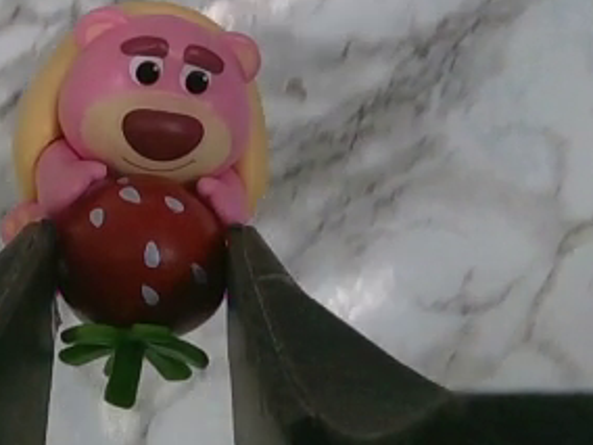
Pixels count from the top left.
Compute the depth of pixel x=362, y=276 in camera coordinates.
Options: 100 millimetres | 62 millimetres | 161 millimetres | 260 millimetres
260 millimetres
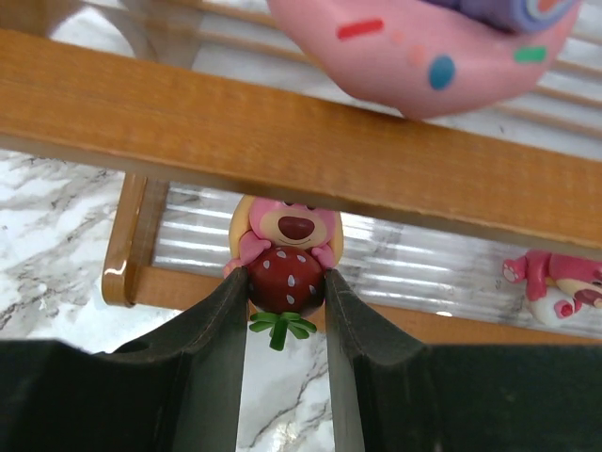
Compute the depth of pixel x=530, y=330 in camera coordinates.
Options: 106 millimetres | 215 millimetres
215 millimetres
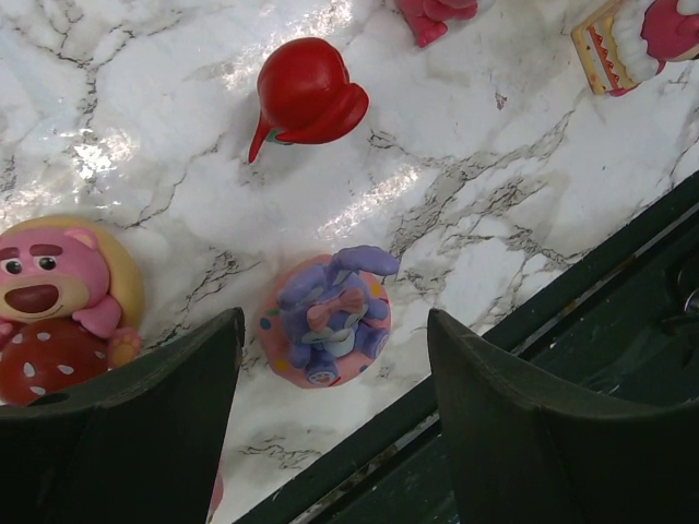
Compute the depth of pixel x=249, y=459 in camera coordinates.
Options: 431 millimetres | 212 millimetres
212 millimetres
